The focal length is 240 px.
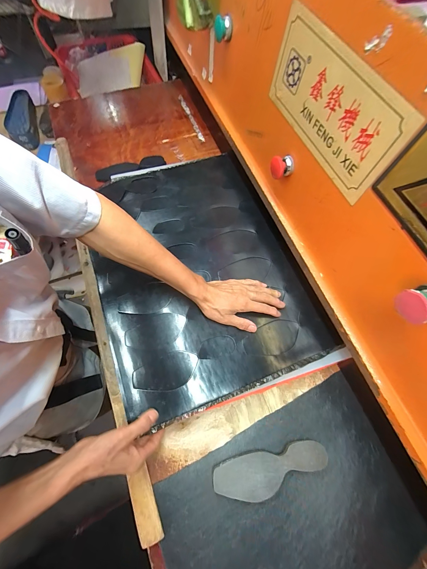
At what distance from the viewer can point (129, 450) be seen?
0.36 m

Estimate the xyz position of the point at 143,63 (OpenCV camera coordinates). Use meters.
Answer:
(-0.294, -0.920, 1.038)

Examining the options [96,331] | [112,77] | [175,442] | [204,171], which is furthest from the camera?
[112,77]

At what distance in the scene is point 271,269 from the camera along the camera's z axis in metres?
0.56

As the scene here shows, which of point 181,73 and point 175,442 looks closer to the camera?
point 175,442

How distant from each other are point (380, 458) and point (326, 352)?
212 millimetres

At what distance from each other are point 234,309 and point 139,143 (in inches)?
24.75

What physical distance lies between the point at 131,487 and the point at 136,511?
33mm

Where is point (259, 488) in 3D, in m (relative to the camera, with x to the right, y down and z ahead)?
(0.076, 0.346, 0.407)

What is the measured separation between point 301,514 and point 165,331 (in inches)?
15.48

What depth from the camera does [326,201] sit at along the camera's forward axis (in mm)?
410

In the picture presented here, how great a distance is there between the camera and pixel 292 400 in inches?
19.52

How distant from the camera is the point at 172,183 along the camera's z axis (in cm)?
64.6

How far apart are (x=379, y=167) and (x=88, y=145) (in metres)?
0.80

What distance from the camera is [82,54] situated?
1064 mm

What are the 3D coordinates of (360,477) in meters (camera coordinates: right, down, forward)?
(0.267, 0.355, 0.449)

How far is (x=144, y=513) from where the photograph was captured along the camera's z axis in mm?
382

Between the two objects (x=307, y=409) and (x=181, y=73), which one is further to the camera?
(x=181, y=73)

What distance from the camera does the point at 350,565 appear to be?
394 mm

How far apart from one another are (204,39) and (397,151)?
2.080 ft

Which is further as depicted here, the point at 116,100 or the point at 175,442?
the point at 116,100

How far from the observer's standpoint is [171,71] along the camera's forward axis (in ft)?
3.06

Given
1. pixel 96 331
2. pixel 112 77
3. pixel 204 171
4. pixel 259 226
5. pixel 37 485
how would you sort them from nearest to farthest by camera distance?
pixel 37 485
pixel 96 331
pixel 259 226
pixel 204 171
pixel 112 77
